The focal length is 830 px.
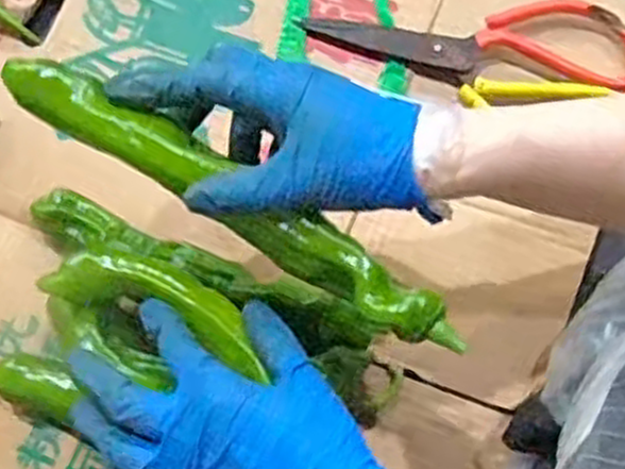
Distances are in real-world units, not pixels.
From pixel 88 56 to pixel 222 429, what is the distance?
0.313 metres

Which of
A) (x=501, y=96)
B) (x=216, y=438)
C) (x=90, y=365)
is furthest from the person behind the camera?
(x=501, y=96)

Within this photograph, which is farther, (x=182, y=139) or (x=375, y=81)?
(x=375, y=81)

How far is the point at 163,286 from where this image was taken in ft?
1.475

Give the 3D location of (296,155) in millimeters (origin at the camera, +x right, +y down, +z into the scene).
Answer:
(-8, -37, 391)

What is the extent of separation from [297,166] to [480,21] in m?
0.238

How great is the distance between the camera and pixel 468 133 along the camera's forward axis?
1.279 ft

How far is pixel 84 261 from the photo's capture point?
452mm

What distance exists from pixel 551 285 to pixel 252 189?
227mm

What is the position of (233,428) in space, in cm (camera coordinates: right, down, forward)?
(-3.8, 9.1, 38.9)

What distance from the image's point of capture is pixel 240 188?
15.23 inches

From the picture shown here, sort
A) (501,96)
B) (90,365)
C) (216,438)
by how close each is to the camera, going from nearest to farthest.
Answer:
(216,438) < (90,365) < (501,96)

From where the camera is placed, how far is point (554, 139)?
39.2 cm

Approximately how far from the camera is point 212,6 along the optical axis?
59.3cm

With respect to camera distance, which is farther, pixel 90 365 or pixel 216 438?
pixel 90 365

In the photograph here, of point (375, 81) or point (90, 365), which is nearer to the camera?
point (90, 365)

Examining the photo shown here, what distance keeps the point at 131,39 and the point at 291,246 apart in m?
0.260

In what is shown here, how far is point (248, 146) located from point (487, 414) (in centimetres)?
21.8

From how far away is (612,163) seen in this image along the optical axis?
15.56 inches

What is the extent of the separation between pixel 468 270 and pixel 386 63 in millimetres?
150

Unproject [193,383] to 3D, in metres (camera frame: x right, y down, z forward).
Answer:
(-0.059, 0.074, 0.407)

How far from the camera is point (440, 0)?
0.577 meters

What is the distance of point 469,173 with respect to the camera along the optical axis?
38.9cm
